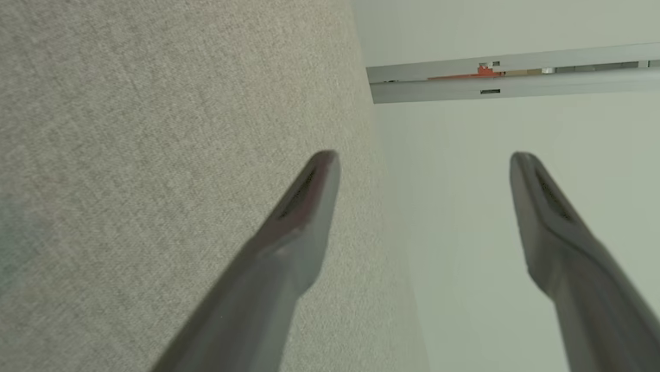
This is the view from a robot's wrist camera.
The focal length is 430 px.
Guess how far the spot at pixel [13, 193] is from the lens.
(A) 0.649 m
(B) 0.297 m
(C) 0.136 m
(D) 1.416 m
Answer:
C
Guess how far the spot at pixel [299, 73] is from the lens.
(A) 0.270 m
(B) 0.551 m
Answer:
A
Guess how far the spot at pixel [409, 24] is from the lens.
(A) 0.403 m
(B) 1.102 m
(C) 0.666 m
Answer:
C
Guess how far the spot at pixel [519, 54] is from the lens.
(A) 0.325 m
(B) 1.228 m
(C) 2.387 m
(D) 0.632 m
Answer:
D
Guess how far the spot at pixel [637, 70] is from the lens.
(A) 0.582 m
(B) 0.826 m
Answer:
A
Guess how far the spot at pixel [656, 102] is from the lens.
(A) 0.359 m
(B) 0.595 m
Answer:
B
